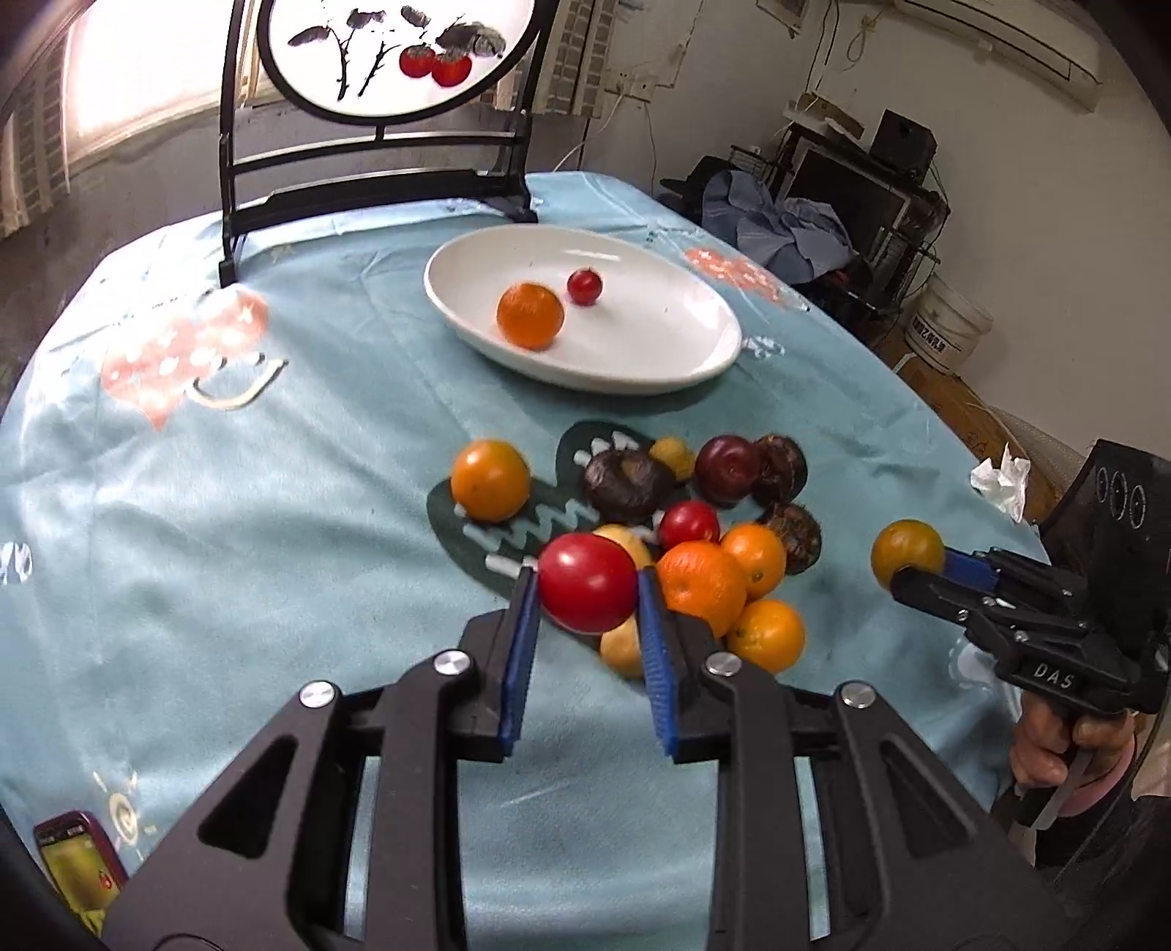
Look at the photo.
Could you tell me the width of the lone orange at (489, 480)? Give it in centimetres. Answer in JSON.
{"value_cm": 3.9}
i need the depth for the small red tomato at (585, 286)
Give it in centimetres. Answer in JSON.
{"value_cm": 35.3}
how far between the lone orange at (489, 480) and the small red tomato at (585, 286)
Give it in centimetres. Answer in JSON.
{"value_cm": 22.2}
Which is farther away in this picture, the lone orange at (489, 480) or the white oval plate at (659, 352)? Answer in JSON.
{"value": "white oval plate"}
